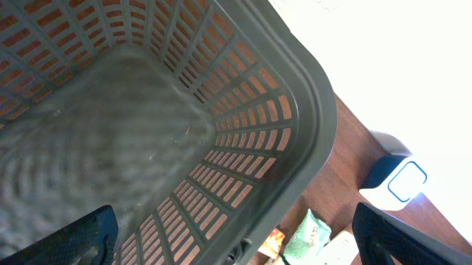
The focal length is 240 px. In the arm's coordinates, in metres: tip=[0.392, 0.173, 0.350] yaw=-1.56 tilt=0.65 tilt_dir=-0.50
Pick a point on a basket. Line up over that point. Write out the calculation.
Basket: pixel (167, 105)
Going straight down, the gripper lands at: (167, 170)
Error right in the image ≈ -0.003 m
Error up in the image ≈ 0.113 m
Image right, in the arm's axes = (cos(yaw), sin(yaw)) = (cos(-1.56), sin(-1.56)) = (0.011, -1.000)
Image up, in the arm's axes = (-sin(yaw), cos(yaw)) = (1.000, 0.011)
Move = error right · image right + error up · image up = -0.003 · (0.011, -1.000) + 0.113 · (1.000, 0.011) = (0.113, 0.004) m
Goal = tip + move = (0.392, 0.173) + (0.113, 0.004) = (0.505, 0.177) m
Length of the move = √(0.113² + 0.004²) = 0.113 m
Lined up before moving (within 0.02 m)? 0.113 ≥ 0.02, so no
